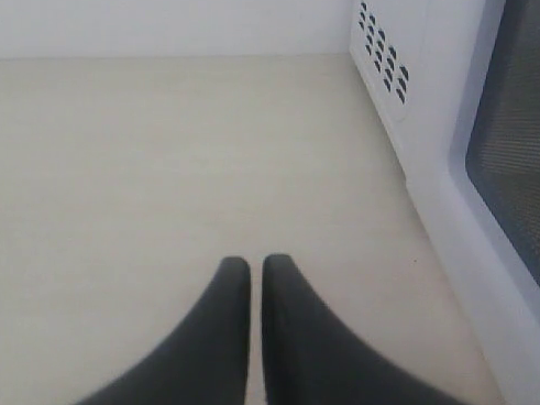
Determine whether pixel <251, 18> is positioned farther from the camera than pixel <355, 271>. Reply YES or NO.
YES

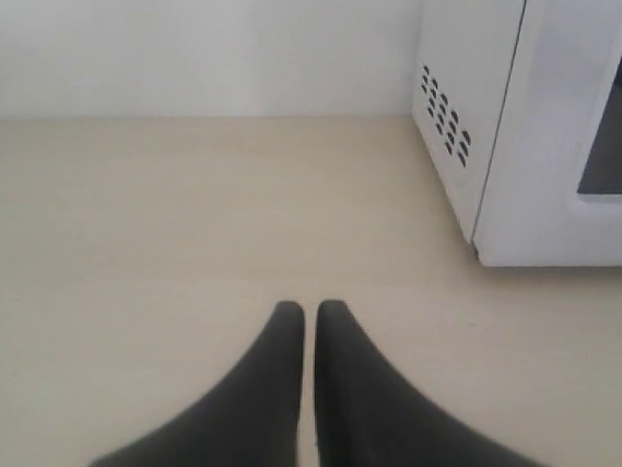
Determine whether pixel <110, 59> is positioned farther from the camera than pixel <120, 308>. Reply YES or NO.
YES

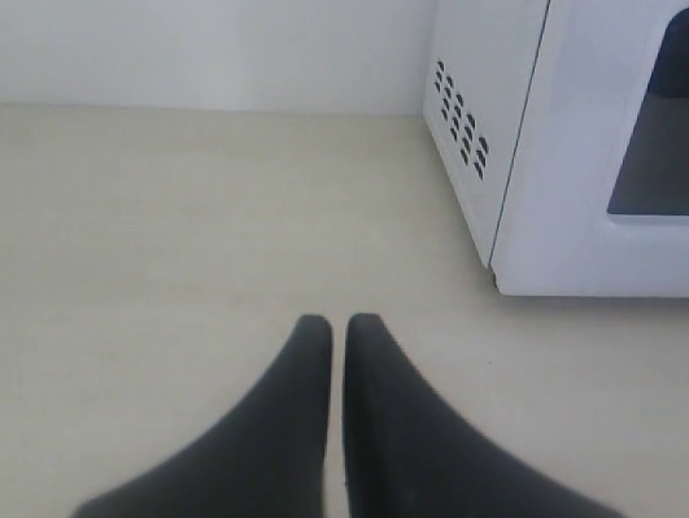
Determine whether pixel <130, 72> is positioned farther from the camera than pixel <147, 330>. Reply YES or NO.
YES

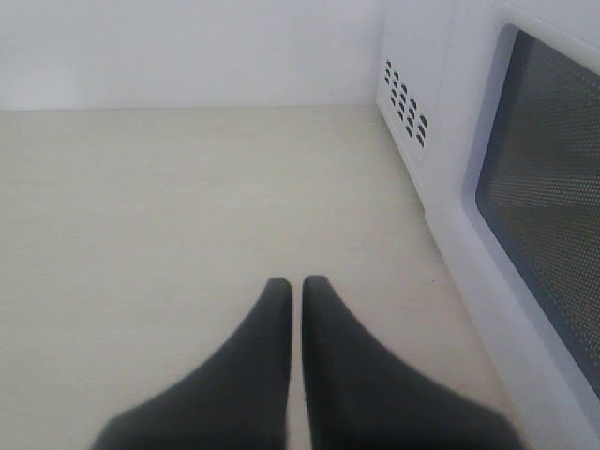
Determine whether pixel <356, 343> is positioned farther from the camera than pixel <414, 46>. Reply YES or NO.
NO

